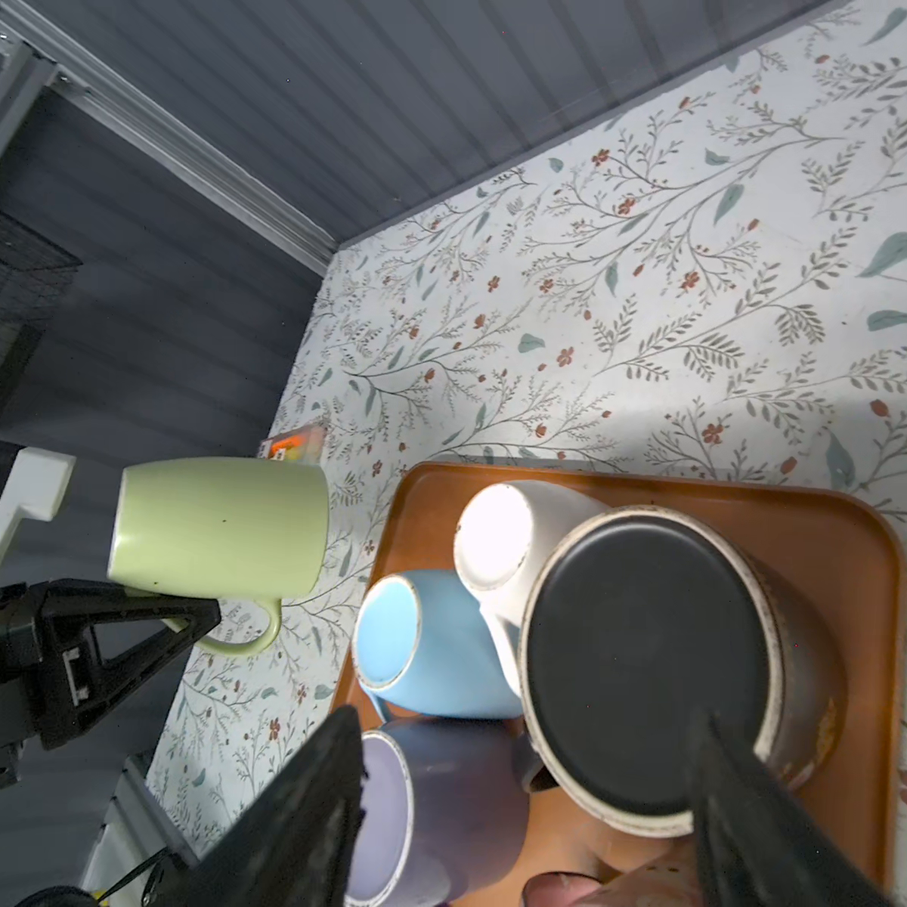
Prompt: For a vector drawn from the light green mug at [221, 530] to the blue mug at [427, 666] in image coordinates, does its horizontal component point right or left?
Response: Right.

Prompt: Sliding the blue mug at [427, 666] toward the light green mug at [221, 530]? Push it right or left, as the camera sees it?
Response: Left.

